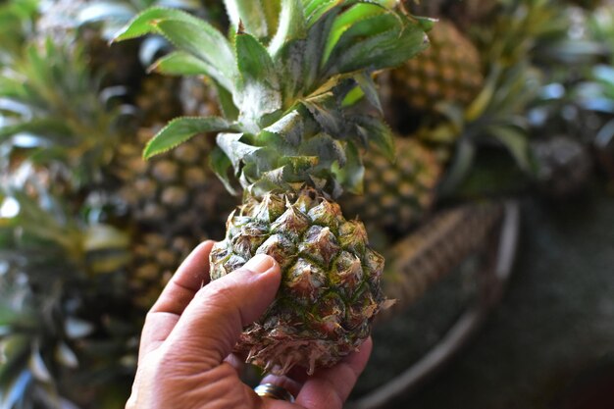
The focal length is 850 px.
Q1. Taking 890 millimetres as the threshold, is the background pineapple @ <436, 75> beyond it from the camera?
A1. No

Q2. Say whether the small pineapple @ <172, 187> sits closer to the lens than the green pineapple leaf @ <186, 38> does.
A2. No

Q3. what is distance between the small pineapple @ <172, 187> and the background pineapple @ <436, 75>
No need to be exact. Tell me briefly.
A3. Straight line: 237 millimetres.

Q4. How much deeper does the point at <450, 165> sit in the image than the point at <249, 119>? No need to be exact. Tell me briefly.
A4. Something like 278 millimetres.

Q5. What is the distance between the camera and the point at <418, 238>? No need to be exact. Tell me briefly.
A5. 636 millimetres.

Q6. Estimate the distance between the camera and the point at <577, 48>. No need to be exact. Tell me briefly.
A6. Around 821 millimetres.

Q7. Estimate how far the point at <418, 238> lies from the green pineapple leaf @ <186, 38> in the physical scene. No need to be exact. Answer in a sentence.
A7. That's roughly 282 millimetres.

Q8. The point at <249, 119> to the point at <450, 165>, how far? No need to be exact. Tell me briefly.
A8. Close to 313 millimetres.

